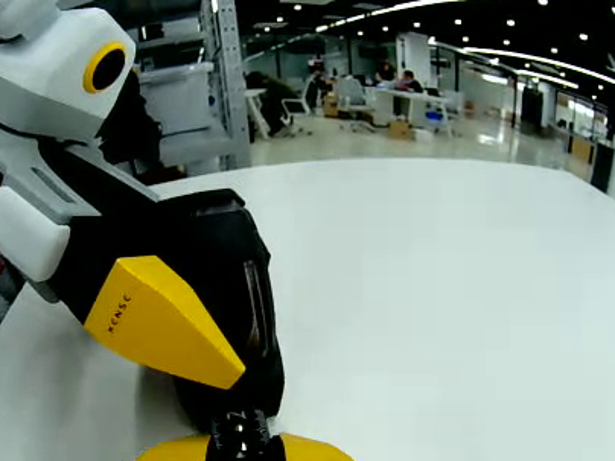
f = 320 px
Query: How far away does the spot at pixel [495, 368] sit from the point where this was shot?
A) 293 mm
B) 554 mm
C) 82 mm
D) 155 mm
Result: D
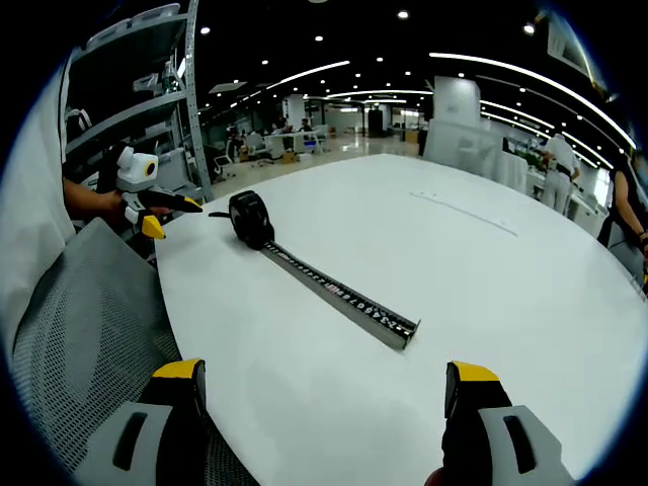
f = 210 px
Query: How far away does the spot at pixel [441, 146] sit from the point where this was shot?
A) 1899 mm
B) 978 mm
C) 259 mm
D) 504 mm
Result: B
